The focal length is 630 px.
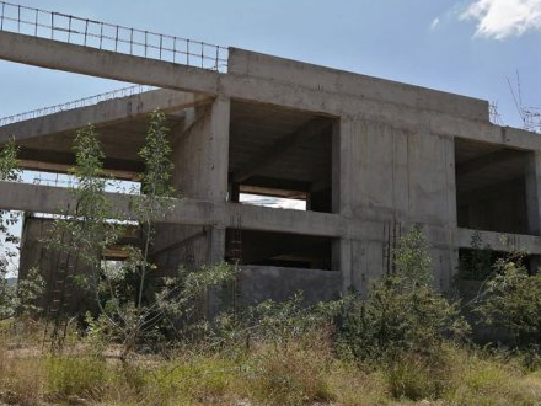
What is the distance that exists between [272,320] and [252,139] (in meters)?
13.2

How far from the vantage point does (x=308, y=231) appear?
1875 centimetres

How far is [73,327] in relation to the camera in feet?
36.3

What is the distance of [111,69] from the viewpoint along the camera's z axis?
17.2 meters

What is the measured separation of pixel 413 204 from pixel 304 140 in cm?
441

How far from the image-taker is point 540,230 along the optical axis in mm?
22826

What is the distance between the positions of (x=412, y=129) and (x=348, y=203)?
3.76 m

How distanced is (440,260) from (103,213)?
43.8 ft

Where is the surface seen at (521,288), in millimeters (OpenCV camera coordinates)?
(5963, 2026, 14949)

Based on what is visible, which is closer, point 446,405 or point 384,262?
point 446,405

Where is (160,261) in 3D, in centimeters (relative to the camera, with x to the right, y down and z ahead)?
(-394, 209, 2272)

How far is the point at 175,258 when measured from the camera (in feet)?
68.1

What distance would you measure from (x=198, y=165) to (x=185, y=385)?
37.0ft

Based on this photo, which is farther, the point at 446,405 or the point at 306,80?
the point at 306,80

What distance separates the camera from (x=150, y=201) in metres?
10.5

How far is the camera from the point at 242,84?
1866 centimetres

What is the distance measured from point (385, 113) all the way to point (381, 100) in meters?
0.47

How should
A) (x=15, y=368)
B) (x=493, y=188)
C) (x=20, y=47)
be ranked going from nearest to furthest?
(x=15, y=368)
(x=20, y=47)
(x=493, y=188)

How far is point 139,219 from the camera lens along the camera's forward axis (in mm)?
10636

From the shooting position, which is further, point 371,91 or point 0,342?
point 371,91

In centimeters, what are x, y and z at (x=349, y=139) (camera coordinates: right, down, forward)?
(249, -199, 1986)

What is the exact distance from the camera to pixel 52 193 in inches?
642

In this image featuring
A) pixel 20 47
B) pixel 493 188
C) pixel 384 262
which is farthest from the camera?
pixel 493 188
